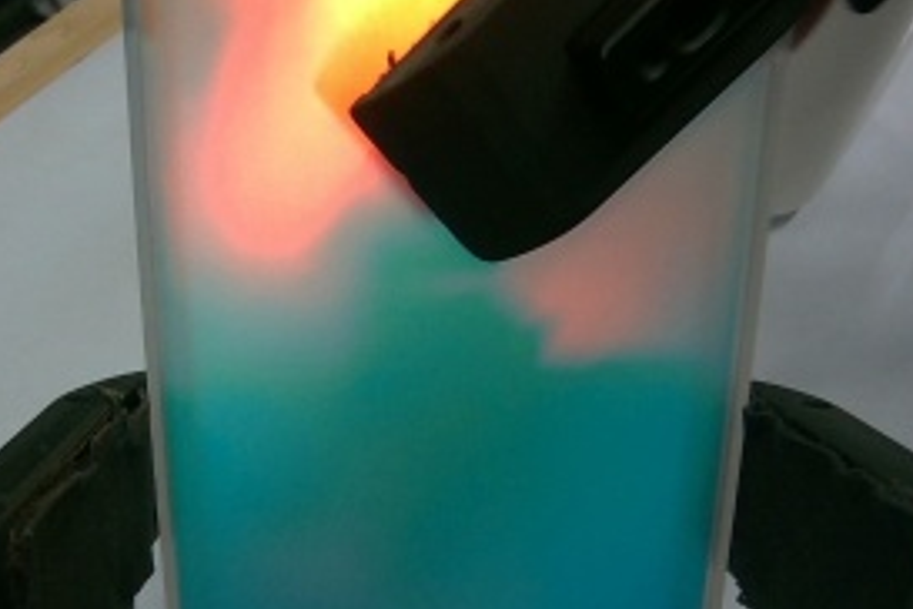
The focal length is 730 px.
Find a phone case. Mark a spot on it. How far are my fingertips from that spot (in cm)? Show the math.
Where the fingertips would meet: at (434, 437), depth: about 11.2 cm
Phone case: at (446, 443), depth: about 8.2 cm
Forward = object depth - fingertip depth = 8.2 - 11.2 = -3.0 cm
Right of the fingertips: about -0.1 cm
Down from the fingertips: about -0.1 cm
Distance = sqrt(forward^2 + right^2 + down^2) = sqrt((-3.0)^2 + (-0.1)^2 + (-0.1)^2) = 3.0 cm
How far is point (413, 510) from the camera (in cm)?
8.4
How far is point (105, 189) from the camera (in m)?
0.331
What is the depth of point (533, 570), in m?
0.085
